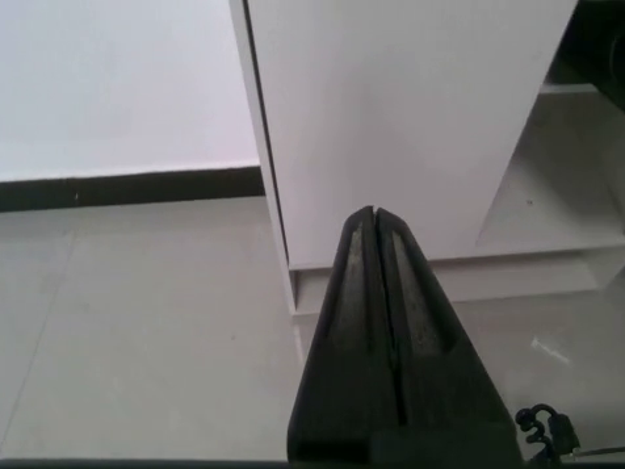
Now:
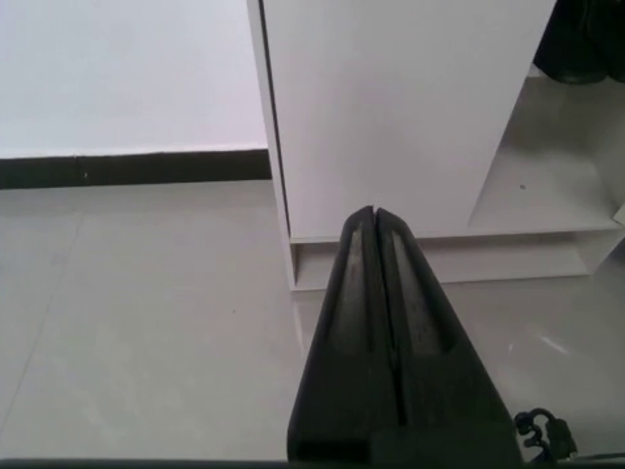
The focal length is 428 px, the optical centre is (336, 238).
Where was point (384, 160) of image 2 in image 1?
[384, 189]
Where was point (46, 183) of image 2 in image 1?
[36, 205]
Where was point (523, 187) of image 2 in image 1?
[530, 204]
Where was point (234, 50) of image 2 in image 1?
[225, 67]
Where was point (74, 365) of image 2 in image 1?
[67, 400]
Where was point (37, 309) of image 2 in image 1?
[28, 339]
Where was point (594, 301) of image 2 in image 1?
[605, 319]
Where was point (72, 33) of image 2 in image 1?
[55, 54]
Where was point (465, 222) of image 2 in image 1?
[471, 246]
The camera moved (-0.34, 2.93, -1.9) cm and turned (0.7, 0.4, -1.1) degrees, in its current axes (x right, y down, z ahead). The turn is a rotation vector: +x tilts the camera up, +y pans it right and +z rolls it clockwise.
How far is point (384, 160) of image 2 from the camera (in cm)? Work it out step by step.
Match in image 1: (384, 189)
Lens distortion: small
Without the rotation = (384, 189) rotated by (-0.7, -0.4, 1.1) degrees = (382, 195)
Shift in y = 195 - 160 = 35 px
Pixels from centre = 195 - 238 = -43 px
Depth = (focal length * move down - pixels from centre * move ahead) / shift = (428 * 2.93 - (-43) * (-1.9)) / 35 = (1254.04 - 81.7) / 35 = 1172.34 / 35 = 33.5 cm
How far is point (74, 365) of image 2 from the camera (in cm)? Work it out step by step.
Match in image 1: (67, 400)
Lens distortion: small
Without the rotation = (67, 400) rotated by (-0.7, -0.4, 1.1) degrees = (58, 401)
Shift in y = 401 - 365 = 36 px
Pixels from centre = 401 - 238 = 163 px
Depth = (focal length * move down - pixels from centre * move ahead) / shift = (428 * 2.93 - 163 * (-1.9)) / 36 = (1254.04 - (-309.7)) / 36 = 1563.74 / 36 = 43.4 cm
